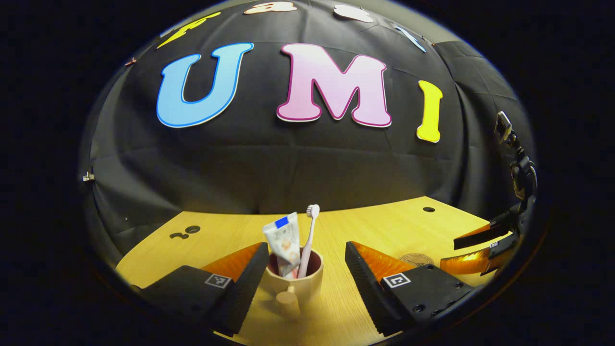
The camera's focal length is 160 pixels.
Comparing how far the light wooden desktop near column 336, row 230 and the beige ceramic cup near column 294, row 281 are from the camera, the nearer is the beige ceramic cup.
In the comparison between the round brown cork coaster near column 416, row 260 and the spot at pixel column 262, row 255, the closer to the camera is the spot at pixel column 262, row 255.
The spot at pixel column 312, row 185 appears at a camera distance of 46.6 centimetres.
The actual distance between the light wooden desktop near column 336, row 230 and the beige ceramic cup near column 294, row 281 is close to 26.8 centimetres.
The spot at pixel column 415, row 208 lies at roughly 48.7 centimetres from the camera.
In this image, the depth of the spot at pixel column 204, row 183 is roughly 40.1 centimetres.
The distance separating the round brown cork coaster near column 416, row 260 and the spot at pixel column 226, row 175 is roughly 54.4 centimetres.
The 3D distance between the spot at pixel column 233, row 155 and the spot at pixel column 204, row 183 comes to 14.8 centimetres.
